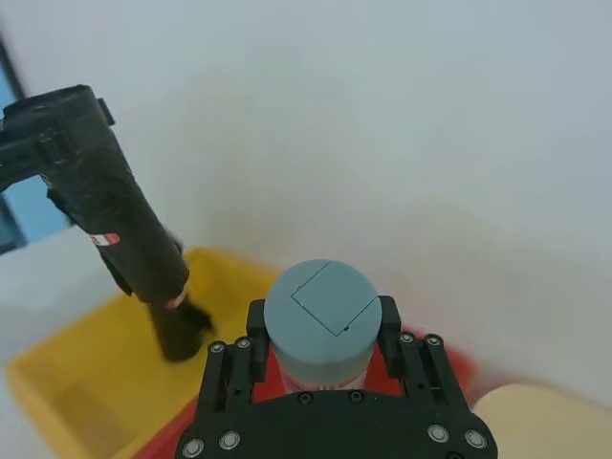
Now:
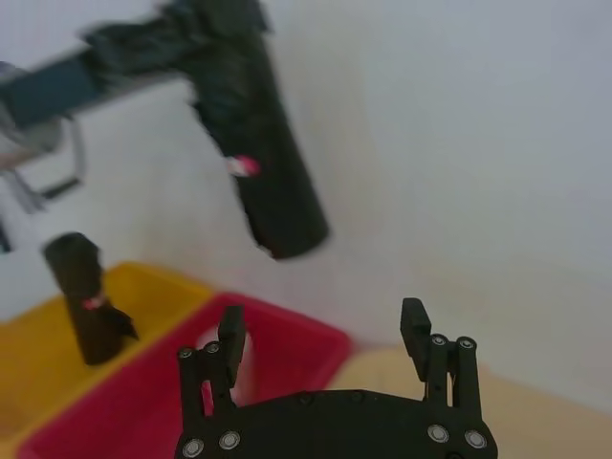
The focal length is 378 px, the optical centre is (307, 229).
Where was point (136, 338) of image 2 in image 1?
[212, 330]
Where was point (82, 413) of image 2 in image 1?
[177, 434]
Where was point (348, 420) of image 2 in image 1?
on the gripper
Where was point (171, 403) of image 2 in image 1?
hidden
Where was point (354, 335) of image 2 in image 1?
[469, 352]
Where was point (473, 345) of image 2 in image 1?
on the gripper
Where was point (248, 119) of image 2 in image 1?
moved
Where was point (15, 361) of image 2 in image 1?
[97, 355]
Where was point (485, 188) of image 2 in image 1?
out of view
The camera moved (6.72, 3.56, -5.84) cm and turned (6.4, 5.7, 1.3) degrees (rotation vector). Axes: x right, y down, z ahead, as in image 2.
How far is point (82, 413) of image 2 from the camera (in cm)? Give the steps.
Same point in image 1: (177, 434)
Lens distortion: small
Without the rotation = (177, 434) rotated by (-6.4, -5.7, -1.3) degrees = (128, 507)
Disparity in y = 507 - 413 = 94 px
Pixels from centre = 507 - 229 = 278 px
Depth = (focal length * move down - pixels from centre * move ahead) / disparity = (378 * 3.56 - 278 * (-5.84)) / 94 = (1345.68 - (-1623.52)) / 94 = 2969.2 / 94 = 31.6 cm
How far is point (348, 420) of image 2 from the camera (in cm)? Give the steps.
Same point in image 1: it moves with the camera, so can't triangulate
Estimated depth: about 10.5 cm
